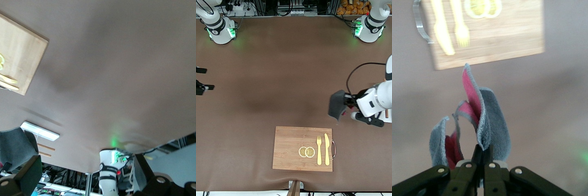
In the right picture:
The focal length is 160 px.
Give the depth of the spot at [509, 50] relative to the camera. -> I'd say 46.3 cm.
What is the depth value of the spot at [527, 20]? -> Its depth is about 46.1 cm.
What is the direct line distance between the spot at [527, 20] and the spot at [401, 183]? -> Roughly 48.8 cm in a straight line.
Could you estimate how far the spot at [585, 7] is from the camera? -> It's 53.3 cm away.
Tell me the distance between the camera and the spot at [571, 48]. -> The camera is 55.2 cm from the spot at [571, 48].
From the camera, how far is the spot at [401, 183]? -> Roughly 9.7 cm.
